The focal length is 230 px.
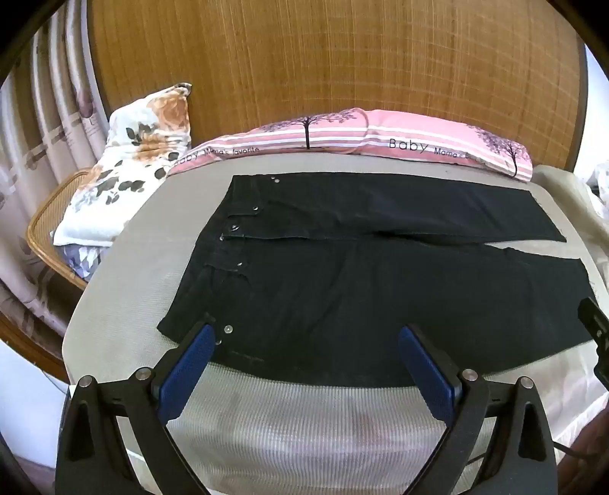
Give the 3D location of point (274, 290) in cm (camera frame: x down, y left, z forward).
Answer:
(4.0, 3.8, 28.1)

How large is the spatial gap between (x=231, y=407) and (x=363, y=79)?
77.3 centimetres

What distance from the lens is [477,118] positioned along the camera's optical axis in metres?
0.494

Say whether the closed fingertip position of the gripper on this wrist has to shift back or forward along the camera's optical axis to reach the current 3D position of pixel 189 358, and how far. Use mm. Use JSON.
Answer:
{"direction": "back", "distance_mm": 48}

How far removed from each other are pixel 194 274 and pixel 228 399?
17.8 cm

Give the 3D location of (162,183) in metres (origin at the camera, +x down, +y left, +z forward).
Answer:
(-0.213, 0.415, 0.562)

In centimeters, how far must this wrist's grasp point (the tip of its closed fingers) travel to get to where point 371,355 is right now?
13.1

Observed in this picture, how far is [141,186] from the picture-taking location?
0.533 meters

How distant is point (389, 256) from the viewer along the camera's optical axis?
304 millimetres

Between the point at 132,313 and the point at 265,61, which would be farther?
the point at 265,61

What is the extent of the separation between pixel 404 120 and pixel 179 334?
24.24 inches

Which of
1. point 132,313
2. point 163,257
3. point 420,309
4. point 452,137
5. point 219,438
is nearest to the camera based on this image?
point 219,438

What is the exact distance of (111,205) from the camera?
476 millimetres

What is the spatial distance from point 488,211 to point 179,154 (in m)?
0.868

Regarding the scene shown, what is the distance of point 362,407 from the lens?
184 millimetres

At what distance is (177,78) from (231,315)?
0.806 m

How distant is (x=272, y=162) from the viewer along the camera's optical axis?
525mm

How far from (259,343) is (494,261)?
36.0 cm

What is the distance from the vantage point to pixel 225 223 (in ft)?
1.204

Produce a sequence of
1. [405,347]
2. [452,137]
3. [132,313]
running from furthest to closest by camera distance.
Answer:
[452,137], [132,313], [405,347]

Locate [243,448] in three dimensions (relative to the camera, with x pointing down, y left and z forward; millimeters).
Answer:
(181, 59, 160)

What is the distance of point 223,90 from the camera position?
0.576 metres

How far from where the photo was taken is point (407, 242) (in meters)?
0.318

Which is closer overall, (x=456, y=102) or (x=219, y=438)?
(x=219, y=438)

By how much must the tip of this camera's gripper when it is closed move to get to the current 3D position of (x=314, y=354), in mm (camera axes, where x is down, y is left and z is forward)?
(64, -9, 95)

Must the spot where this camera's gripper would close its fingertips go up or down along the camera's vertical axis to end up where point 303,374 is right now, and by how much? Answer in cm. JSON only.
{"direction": "down", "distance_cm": 8.1}

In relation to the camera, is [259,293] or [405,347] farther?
[259,293]
